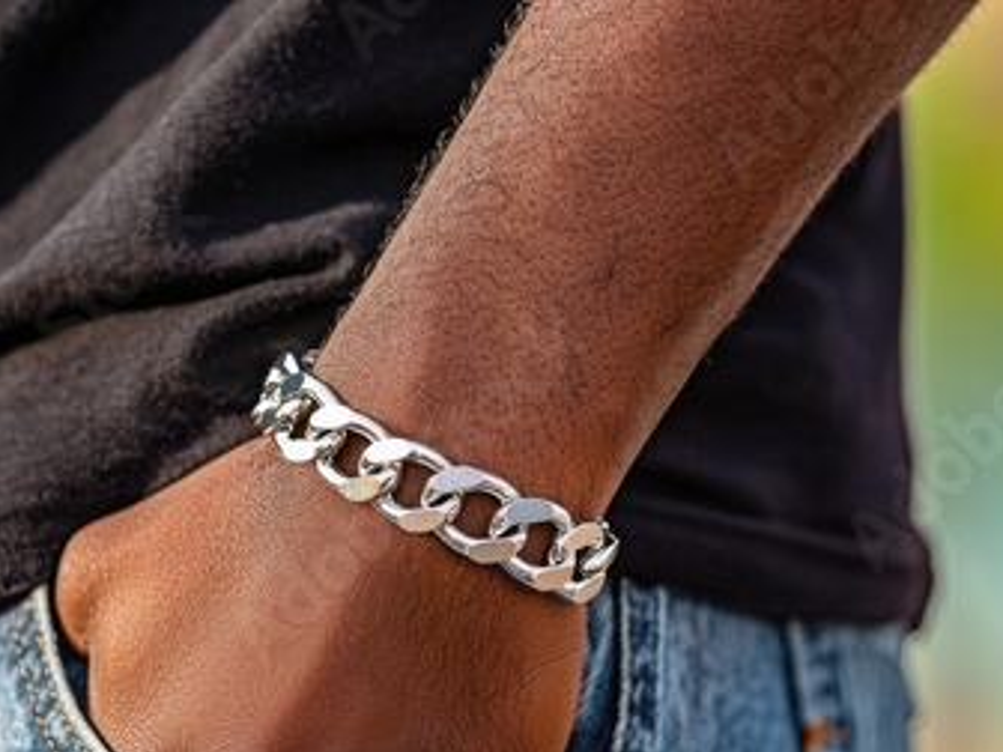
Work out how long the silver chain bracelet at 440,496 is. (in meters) 0.072 m
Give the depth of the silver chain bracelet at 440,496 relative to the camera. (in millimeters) 487 mm
